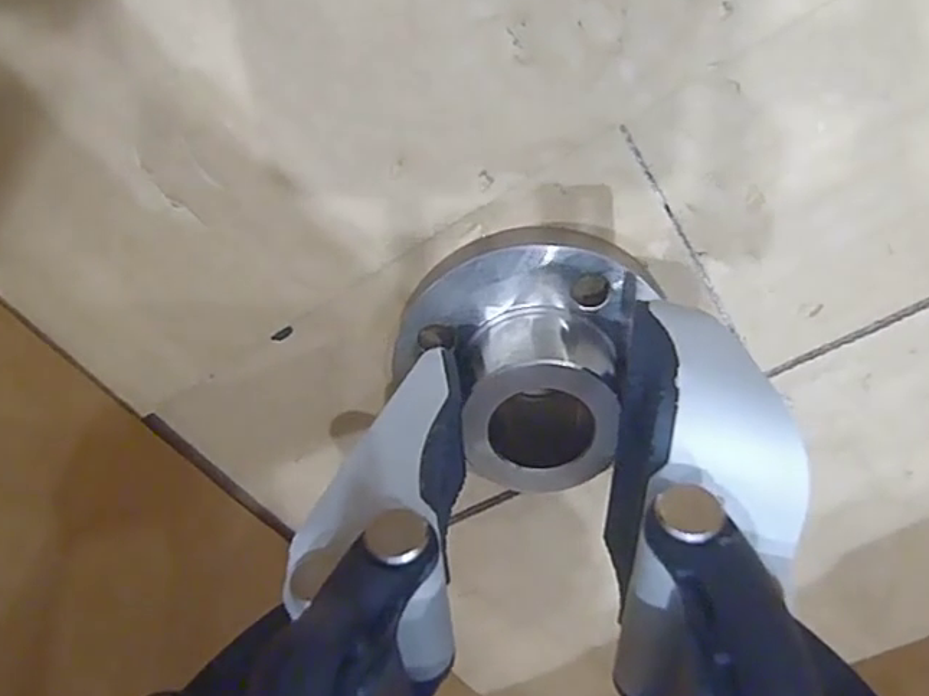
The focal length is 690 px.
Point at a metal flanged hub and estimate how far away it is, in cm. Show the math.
Location: (530, 309)
Edges: (482, 475), (553, 228)
Span in pixels = sqrt((553 - 482)**2 + (475 - 228)**2) = 257 px
Actual span ~ 4.6 cm
Distance from the camera = focal length * actual span / span in pixels = 690 * 4.6 / 257 = 12.4 cm
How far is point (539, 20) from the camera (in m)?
0.101
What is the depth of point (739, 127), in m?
0.112
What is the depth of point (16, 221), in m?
0.114
